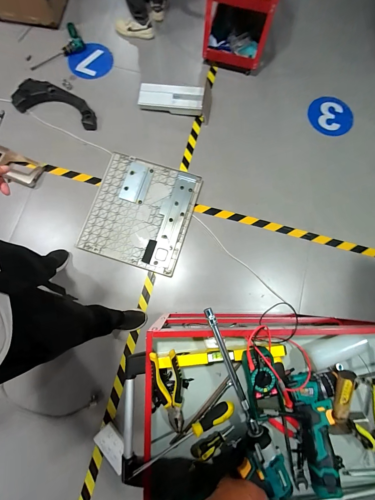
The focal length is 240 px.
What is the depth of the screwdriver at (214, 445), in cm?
52.5
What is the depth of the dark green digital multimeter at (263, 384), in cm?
50.3
